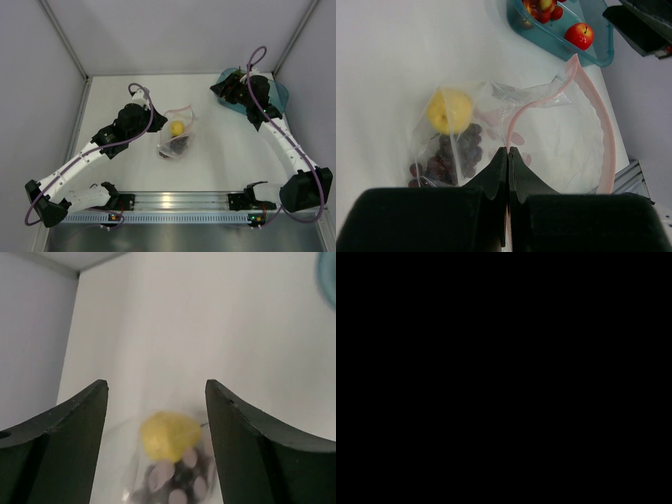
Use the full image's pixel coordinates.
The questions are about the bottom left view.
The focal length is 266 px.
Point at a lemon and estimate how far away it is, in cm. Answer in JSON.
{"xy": [169, 434], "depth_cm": 37.8}
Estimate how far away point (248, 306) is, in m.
0.43
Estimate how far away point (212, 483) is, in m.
0.40
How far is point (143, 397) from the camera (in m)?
0.55
